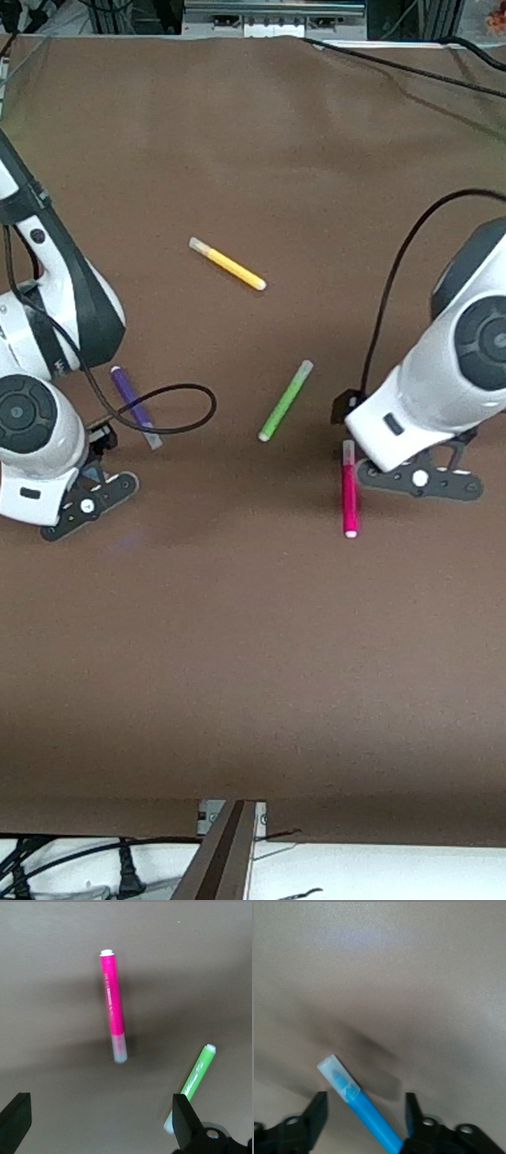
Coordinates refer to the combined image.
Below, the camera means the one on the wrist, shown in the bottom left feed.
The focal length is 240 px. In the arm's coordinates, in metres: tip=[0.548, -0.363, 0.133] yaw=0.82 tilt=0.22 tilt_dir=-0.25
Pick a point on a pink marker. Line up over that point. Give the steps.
Pink marker: at (113, 1005)
Going straight down, the gripper lands at: (97, 1031)
Error right in the image ≈ 0.018 m
Error up in the image ≈ 0.033 m
Image right, in the arm's axes = (cos(yaw), sin(yaw)) = (cos(0.82), sin(0.82)) = (0.682, 0.731)
Image up, in the arm's axes = (-sin(yaw), cos(yaw)) = (-0.731, 0.682)
Move = error right * image right + error up * image up = 0.018 * (0.682, 0.731) + 0.033 * (-0.731, 0.682) = (-0.012, 0.036) m
New position = tip + move = (0.548, -0.363) + (-0.012, 0.036) = (0.536, -0.327) m
Distance to move = sqrt((-0.012)^2 + 0.036^2) = 0.038 m
Lined up before moving (within 0.02 m)? 0.038 >= 0.02, so no
